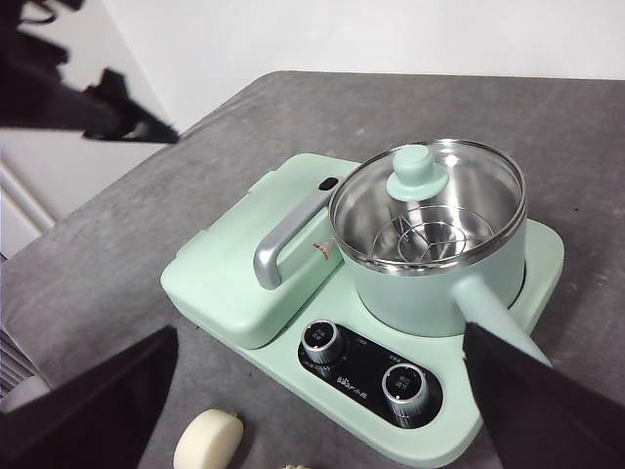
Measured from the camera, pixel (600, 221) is 47 centimetres away.
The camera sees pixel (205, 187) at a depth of 78 centimetres.
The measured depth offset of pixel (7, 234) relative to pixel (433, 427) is 116 centimetres.
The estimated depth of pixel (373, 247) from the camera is 39 centimetres.
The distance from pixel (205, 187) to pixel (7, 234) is 109 centimetres.
